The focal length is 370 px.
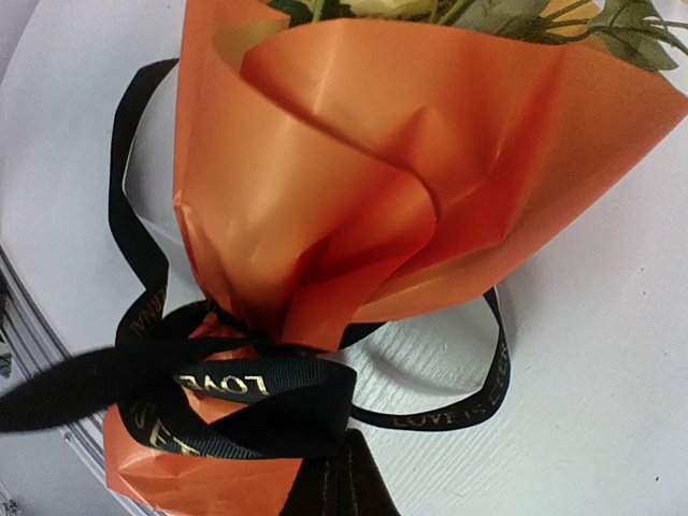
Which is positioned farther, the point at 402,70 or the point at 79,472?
the point at 79,472

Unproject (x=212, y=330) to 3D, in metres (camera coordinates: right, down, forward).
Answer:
(-0.053, 0.031, 0.150)

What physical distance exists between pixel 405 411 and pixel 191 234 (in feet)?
0.496

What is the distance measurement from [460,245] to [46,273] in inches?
15.30

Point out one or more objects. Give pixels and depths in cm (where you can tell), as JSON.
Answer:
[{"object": "orange paper", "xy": [355, 183], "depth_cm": 11.2}, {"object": "black ribbon", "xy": [259, 383]}]

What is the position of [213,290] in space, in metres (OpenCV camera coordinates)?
(-0.050, 0.013, 0.146)

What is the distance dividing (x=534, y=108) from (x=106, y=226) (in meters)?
0.303

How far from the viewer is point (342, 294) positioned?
12.5 cm

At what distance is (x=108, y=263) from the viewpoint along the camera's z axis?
0.267 metres

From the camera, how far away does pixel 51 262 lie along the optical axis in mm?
298

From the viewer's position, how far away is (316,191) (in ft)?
0.360

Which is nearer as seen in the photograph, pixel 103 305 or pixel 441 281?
pixel 441 281

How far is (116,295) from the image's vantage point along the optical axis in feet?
0.870

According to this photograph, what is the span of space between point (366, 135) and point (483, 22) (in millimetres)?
79

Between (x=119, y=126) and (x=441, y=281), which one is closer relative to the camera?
(x=441, y=281)

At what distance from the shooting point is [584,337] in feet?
0.549

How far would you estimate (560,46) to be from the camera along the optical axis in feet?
0.301

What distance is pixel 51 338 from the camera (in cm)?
30.1
